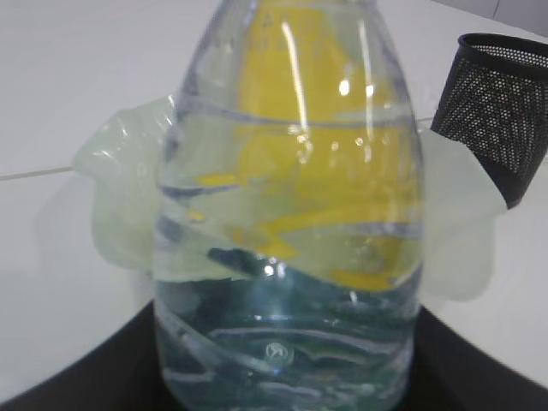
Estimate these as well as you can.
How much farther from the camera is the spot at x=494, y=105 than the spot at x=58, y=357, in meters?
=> 0.088
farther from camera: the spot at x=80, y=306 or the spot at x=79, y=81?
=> spot at x=79, y=81
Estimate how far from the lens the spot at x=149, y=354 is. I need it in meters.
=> 0.078
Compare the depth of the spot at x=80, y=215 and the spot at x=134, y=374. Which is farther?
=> spot at x=80, y=215
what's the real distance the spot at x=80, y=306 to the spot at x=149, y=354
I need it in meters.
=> 0.146
